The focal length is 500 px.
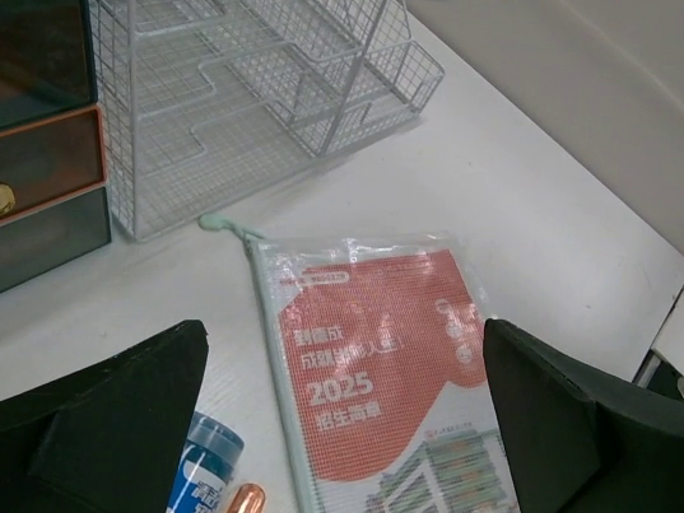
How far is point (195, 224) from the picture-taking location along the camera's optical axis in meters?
0.467

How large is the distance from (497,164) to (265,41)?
338mm

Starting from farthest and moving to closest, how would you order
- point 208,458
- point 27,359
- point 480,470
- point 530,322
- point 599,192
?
point 599,192, point 530,322, point 480,470, point 27,359, point 208,458

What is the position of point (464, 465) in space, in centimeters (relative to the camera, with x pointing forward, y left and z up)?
(41.5, -10.5, -17.9)

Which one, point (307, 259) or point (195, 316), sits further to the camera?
point (307, 259)

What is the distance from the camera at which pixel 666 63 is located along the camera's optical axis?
59.2 centimetres

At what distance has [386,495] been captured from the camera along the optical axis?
0.382m

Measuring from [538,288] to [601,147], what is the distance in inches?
10.62

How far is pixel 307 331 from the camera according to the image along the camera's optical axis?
439 millimetres

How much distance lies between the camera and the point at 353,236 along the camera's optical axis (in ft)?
1.695

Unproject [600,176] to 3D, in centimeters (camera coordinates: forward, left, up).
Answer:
(70.6, -37.3, 11.6)

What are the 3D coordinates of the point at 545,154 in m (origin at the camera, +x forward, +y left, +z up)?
(0.704, -0.291, 0.145)

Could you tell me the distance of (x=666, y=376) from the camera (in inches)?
21.30

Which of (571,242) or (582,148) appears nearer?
(571,242)

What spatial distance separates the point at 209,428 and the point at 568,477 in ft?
0.909

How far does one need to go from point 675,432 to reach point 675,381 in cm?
59.4

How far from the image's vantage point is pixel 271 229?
0.490m

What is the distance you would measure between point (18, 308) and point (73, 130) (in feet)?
0.518

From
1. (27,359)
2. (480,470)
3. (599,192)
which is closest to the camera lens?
(27,359)

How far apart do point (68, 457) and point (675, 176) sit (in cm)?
75.2

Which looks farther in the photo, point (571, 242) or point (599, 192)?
point (599, 192)

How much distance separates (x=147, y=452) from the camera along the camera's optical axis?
10.9cm

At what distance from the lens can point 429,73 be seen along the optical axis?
2.345 ft
